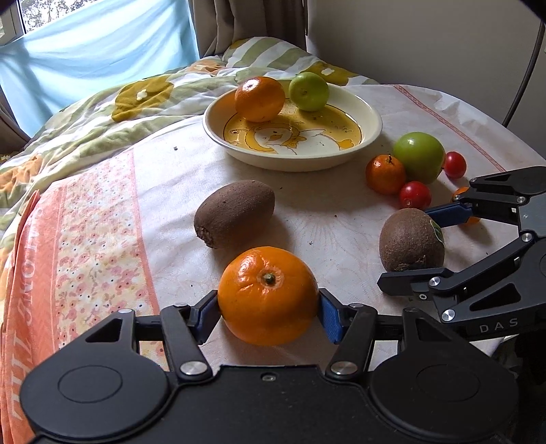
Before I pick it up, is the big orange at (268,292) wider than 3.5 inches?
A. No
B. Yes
A.
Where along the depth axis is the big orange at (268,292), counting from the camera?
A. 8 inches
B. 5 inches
B.
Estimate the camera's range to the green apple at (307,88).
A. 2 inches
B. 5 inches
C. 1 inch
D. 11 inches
D.
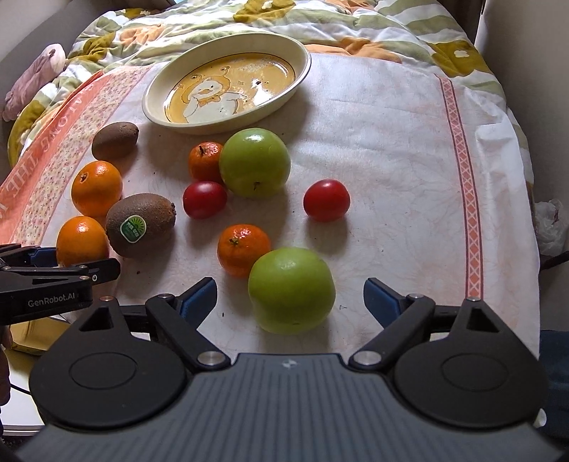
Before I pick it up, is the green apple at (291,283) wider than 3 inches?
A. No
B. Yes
A.
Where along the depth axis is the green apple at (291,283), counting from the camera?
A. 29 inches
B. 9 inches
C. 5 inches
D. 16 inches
C.
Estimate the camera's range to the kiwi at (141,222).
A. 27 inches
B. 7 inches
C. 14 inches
B.
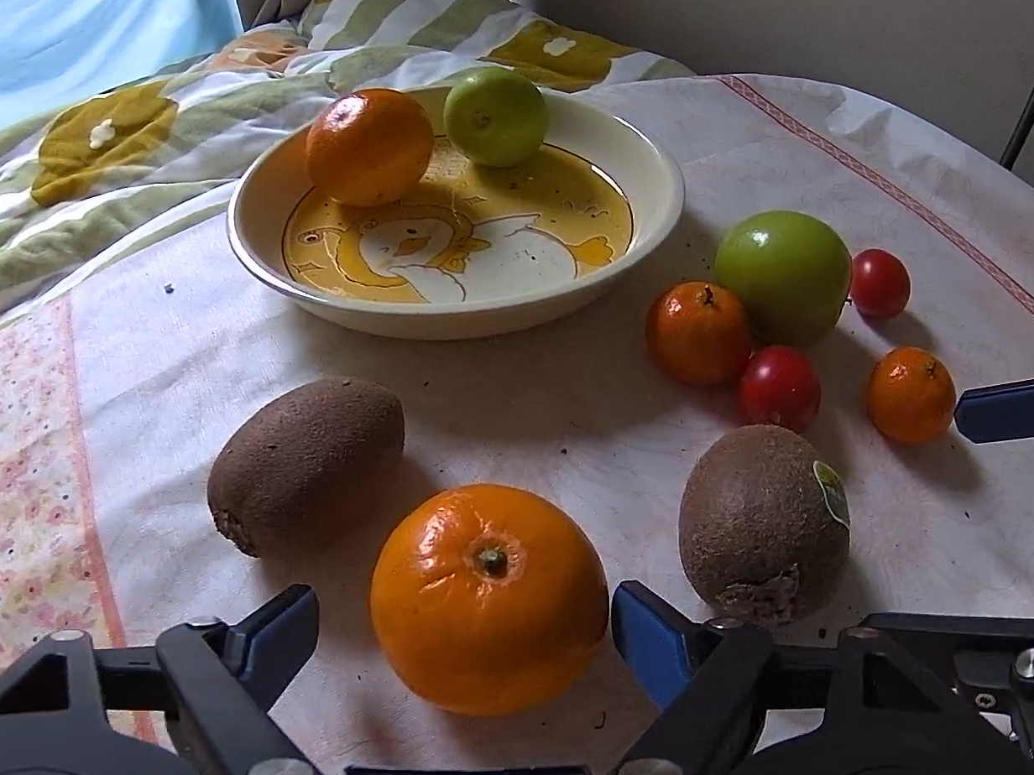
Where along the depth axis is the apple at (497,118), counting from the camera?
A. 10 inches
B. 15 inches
A.
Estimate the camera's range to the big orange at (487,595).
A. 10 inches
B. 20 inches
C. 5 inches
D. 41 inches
C.
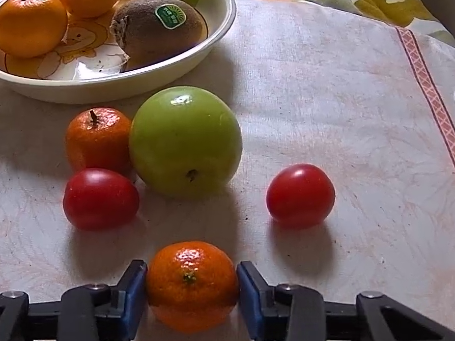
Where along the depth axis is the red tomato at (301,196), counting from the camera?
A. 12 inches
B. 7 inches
B.
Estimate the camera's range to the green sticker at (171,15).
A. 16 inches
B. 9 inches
B.
